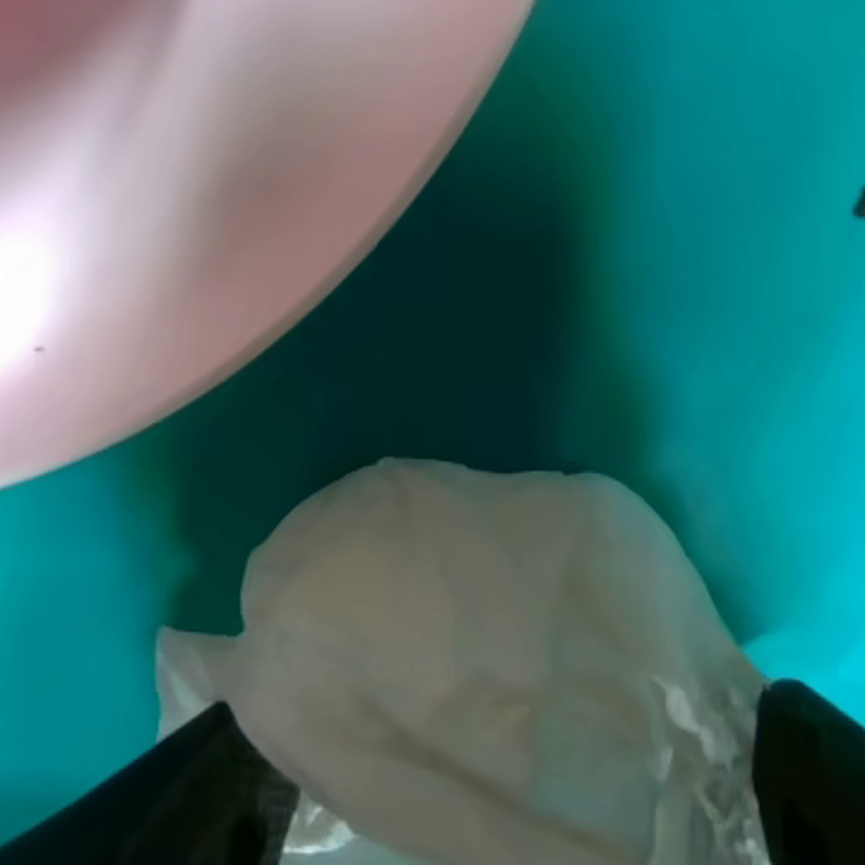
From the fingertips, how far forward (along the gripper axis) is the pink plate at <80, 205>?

1.5 cm

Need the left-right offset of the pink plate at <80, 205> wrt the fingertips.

left: 4.8 cm

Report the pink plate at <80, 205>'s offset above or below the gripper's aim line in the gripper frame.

up: 5.8 cm

